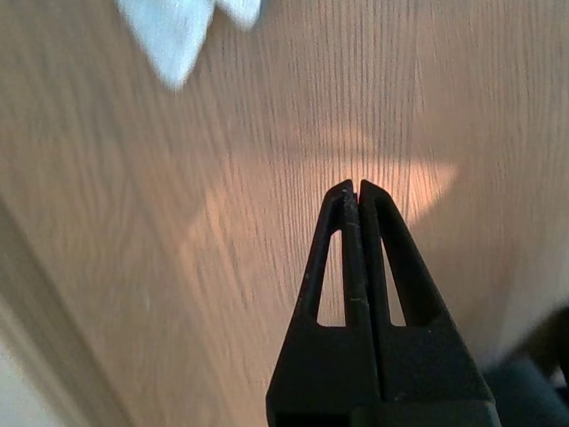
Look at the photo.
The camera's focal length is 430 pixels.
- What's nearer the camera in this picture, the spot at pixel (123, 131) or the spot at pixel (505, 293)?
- It looks like the spot at pixel (123, 131) is nearer.
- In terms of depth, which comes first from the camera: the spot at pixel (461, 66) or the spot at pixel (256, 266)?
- That's the spot at pixel (461, 66).
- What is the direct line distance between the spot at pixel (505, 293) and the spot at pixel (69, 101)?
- Best guess: 19.0 inches.
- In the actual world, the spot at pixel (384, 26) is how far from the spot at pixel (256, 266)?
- Roughly 10.2 inches in a straight line.
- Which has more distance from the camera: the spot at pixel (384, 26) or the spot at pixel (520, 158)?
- The spot at pixel (520, 158) sits farther back.
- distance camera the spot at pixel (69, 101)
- That's 13.8 inches.
